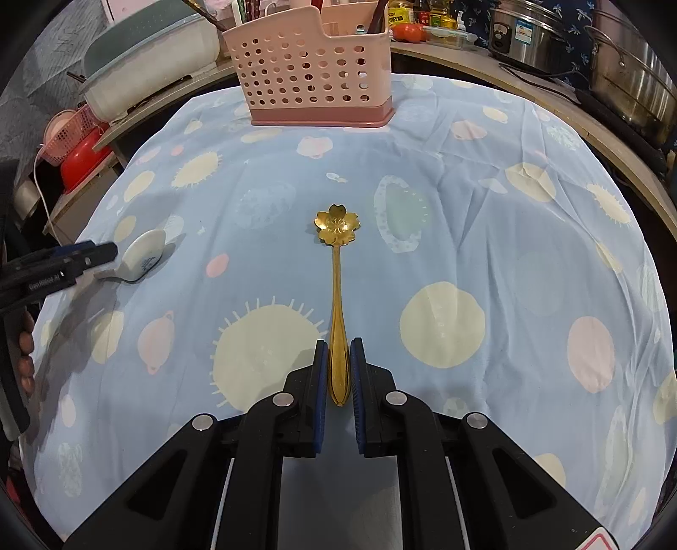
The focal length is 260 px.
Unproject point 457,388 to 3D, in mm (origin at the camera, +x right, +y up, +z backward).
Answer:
(55, -49, -109)

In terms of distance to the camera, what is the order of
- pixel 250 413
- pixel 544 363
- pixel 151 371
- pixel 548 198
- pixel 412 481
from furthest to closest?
pixel 548 198 > pixel 151 371 > pixel 544 363 > pixel 250 413 > pixel 412 481

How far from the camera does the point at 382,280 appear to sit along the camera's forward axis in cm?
14.5

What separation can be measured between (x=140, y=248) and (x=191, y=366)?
0.11 metres

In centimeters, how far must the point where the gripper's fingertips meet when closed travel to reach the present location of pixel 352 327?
1.6

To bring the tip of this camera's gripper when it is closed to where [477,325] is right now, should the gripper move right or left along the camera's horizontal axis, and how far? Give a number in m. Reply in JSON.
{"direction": "right", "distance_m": 0.071}

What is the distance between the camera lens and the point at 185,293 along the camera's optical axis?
0.508 ft

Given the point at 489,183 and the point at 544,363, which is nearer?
the point at 544,363

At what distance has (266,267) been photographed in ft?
0.52

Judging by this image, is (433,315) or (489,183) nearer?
(433,315)

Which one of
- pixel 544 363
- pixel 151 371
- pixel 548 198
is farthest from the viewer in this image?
pixel 548 198

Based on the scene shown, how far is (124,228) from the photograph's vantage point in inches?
8.24

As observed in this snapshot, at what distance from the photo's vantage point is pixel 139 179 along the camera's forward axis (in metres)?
0.26

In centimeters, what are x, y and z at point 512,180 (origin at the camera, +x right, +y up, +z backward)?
(14.3, 8.7, -17.1)

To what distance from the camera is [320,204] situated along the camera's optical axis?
0.18 metres

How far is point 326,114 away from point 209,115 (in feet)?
0.77

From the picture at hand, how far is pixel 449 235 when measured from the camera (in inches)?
6.07

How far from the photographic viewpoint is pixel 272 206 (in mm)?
187

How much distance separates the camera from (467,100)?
25.5cm

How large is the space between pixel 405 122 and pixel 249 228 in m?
0.20

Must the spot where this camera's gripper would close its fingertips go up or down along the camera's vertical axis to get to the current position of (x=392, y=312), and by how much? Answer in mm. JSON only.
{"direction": "up", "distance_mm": 22}

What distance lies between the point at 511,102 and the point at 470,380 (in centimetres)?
38.3

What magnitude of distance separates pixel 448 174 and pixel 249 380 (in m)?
0.20

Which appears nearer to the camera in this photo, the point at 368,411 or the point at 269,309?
the point at 368,411

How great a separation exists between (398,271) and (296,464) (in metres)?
0.12

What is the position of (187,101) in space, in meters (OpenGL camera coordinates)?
(-0.350, 0.419, -0.411)

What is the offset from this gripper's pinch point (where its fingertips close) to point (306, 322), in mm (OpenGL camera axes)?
(-19, 17, -7)
